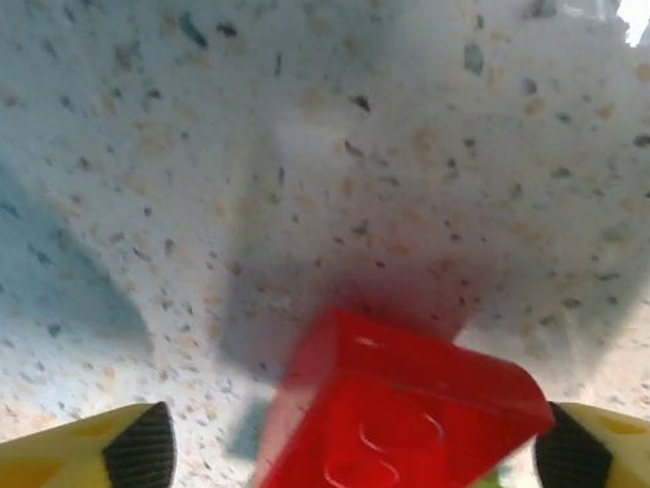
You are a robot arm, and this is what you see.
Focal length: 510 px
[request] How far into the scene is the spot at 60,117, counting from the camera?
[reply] around 71 mm
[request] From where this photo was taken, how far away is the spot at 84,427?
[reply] around 81 mm
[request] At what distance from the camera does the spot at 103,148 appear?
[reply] around 74 mm
